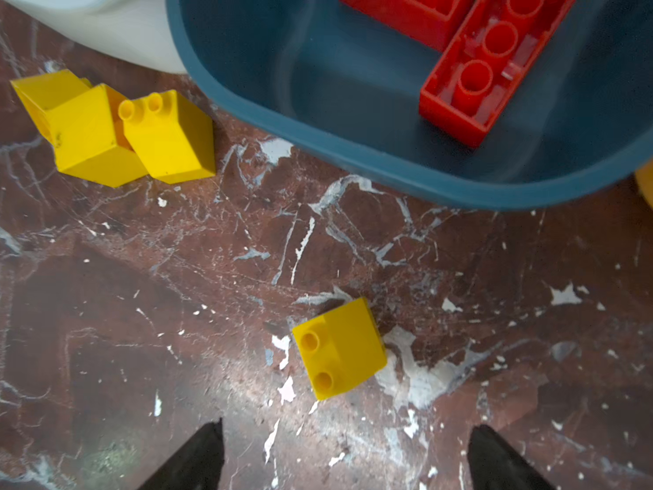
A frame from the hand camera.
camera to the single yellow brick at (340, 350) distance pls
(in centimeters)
The depth is 12.7 centimeters.
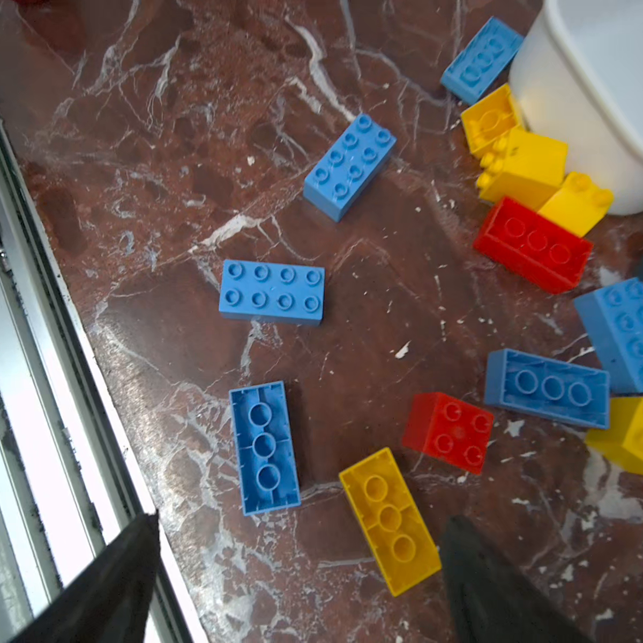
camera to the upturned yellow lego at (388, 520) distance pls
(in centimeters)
The depth is 20.2 centimeters.
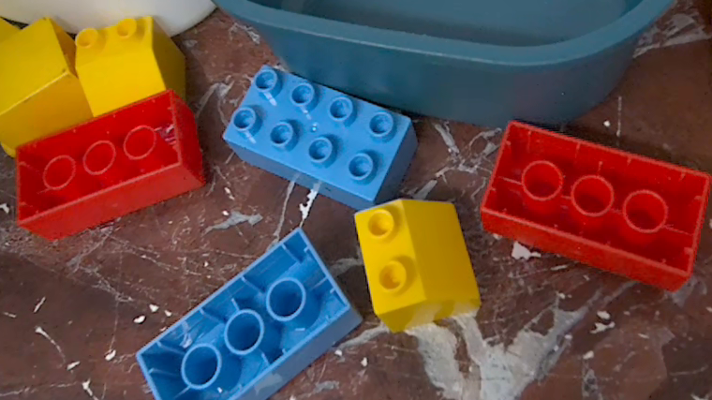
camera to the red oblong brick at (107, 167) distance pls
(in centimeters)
The depth is 23.2 centimeters.
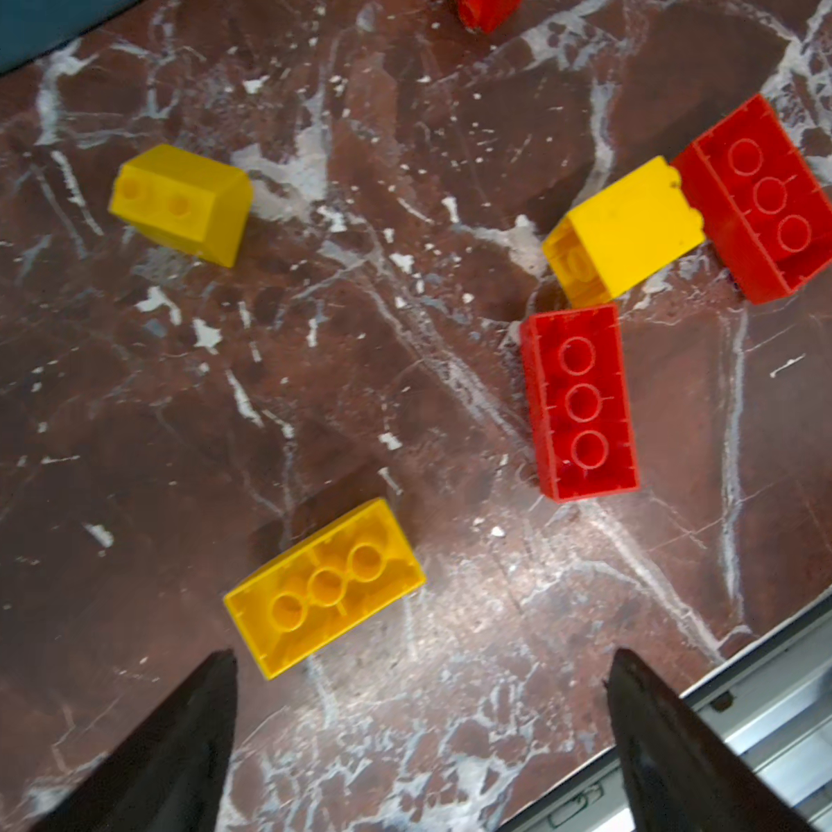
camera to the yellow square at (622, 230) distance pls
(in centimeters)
The depth is 16.0 centimeters.
